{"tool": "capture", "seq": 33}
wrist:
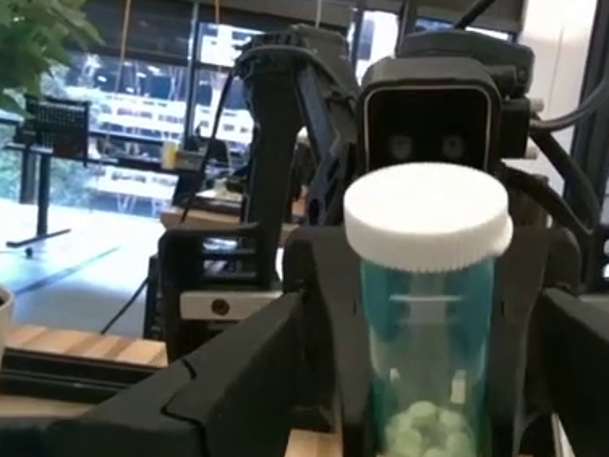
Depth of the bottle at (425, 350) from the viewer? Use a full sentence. The distance between the lens and the bottle at (425, 350) is 8.6 cm.
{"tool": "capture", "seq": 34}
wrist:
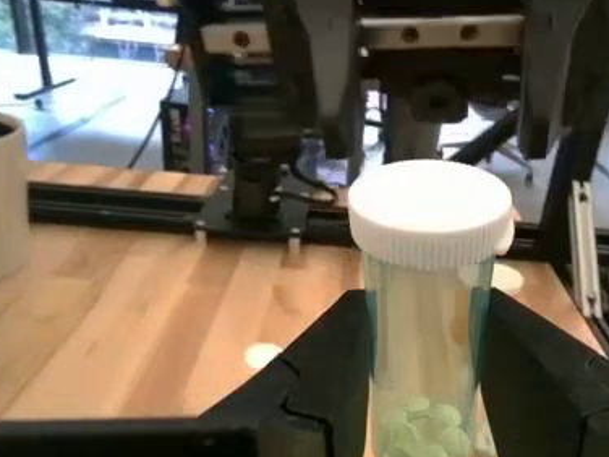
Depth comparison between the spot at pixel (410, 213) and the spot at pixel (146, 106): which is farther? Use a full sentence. For the spot at pixel (410, 213) versus the spot at pixel (146, 106), the deeper object is the spot at pixel (146, 106).
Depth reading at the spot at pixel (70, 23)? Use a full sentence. The estimated depth of the spot at pixel (70, 23) from the camera is 389.3 cm.
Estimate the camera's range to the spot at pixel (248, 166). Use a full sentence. From the lens, the spot at pixel (248, 166) is about 60.6 cm away.
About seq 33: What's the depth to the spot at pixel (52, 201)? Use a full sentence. The estimated depth of the spot at pixel (52, 201) from the camera is 432.6 cm.
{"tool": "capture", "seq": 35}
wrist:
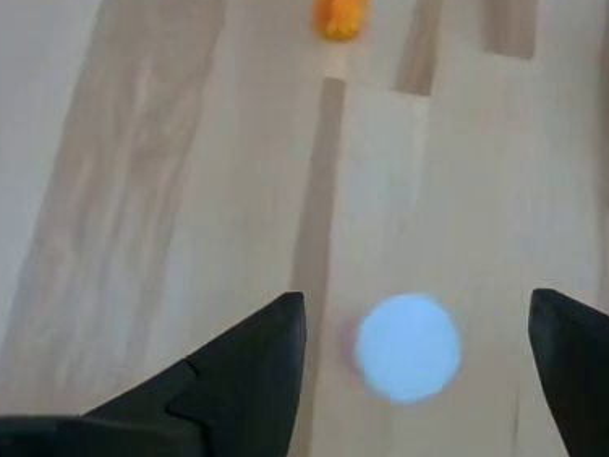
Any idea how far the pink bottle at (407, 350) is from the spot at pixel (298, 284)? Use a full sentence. A string stretched from the pink bottle at (407, 350) to the spot at pixel (298, 284) would measure 7.0 cm.
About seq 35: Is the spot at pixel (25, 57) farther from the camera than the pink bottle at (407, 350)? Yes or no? yes
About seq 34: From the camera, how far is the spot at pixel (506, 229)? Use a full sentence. The z-distance from the camera to the spot at pixel (506, 229) is 7.7 cm.
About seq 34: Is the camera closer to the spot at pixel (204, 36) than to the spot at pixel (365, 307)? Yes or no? no
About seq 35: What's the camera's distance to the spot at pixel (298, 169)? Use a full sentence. The distance from the camera to the spot at pixel (298, 169) is 20.1 cm.
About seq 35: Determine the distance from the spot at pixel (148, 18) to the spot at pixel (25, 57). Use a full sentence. The real-world distance between the spot at pixel (148, 18) and the spot at pixel (25, 57) is approximately 4.7 cm.
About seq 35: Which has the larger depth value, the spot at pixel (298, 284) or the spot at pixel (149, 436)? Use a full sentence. Between the spot at pixel (298, 284) and the spot at pixel (149, 436), the one lying at greater depth is the spot at pixel (298, 284).
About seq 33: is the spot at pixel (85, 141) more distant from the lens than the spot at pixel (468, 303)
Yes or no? yes
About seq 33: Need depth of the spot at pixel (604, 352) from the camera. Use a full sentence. As far as I can tell, the spot at pixel (604, 352) is 7.4 cm from the camera.
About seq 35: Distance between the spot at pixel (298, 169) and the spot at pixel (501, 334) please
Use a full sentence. distance from the spot at pixel (298, 169) to the spot at pixel (501, 334) is roughly 9.9 cm
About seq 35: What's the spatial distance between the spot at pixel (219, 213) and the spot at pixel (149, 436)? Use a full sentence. The segment joining the spot at pixel (219, 213) and the spot at pixel (149, 436) has a length of 15.0 cm.
